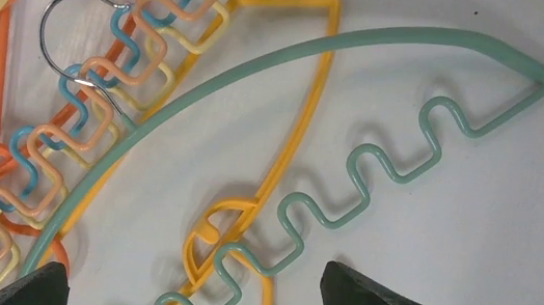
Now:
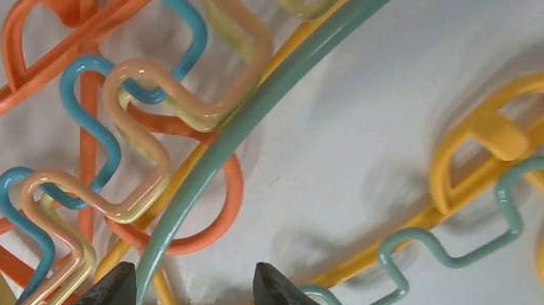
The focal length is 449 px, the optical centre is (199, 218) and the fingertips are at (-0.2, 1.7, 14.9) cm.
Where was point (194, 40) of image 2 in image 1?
[31, 178]
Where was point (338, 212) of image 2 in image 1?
[138, 290]
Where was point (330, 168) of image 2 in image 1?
[129, 260]
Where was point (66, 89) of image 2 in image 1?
out of view
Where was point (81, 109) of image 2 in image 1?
out of view
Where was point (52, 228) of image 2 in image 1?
out of view
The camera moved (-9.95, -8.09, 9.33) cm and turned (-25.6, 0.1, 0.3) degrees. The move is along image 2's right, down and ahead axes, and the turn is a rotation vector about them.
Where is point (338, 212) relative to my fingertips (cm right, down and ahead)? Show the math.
Same point in image 1: (138, 290)
Lens distortion: small
Without the rotation = (138, 290) rotated by (25.6, -0.1, -0.3) degrees = (135, 85)
Parallax in x = 135 - 338 = -203 px
Pixels from centre = 135 - 199 = -64 px
Depth = (focal length * move right - pixels from centre * move ahead) / parallax = (449 * (-9.95) - (-64) * 9.33) / (-203) = (-4467.55 - (-597.12)) / (-203) = -3870.43 / (-203) = 19.1 cm
Right of the camera = (x - centre x) * depth / focal length = (338 - 199) * 19.1 / 449 = 5.9 cm
Down from the camera = (y - centre y) * depth / focal length = (212 - 218) * 19.1 / 449 = -0.3 cm
Offset = (right, down, depth) - fingertips = (5.9, -0.3, 19.1) - (-0.2, 1.7, 14.9) = (6.1, -2.0, 4.2) cm
Is that point where the fingertips would close? no
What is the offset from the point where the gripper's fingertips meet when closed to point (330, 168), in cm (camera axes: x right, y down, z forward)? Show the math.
Same point in image 1: (129, 260)
Lens distortion: small
Without the rotation = (129, 260) rotated by (25.6, -0.1, -0.3) degrees = (124, 53)
Parallax in x = 124 - 330 = -206 px
Pixels from centre = 124 - 199 = -75 px
Depth = (focal length * move right - pixels from centre * move ahead) / parallax = (449 * (-9.95) - (-75) * 9.33) / (-206) = (-4467.55 - (-699.75)) / (-206) = -3767.8 / (-206) = 18.3 cm
Right of the camera = (x - centre x) * depth / focal length = (330 - 199) * 18.3 / 449 = 5.3 cm
Down from the camera = (y - centre y) * depth / focal length = (168 - 218) * 18.3 / 449 = -2.0 cm
Offset = (right, down, depth) - fingertips = (5.3, -2.0, 18.3) - (-0.2, 1.7, 14.9) = (5.5, -3.7, 3.4) cm
Is that point where the fingertips would close? no
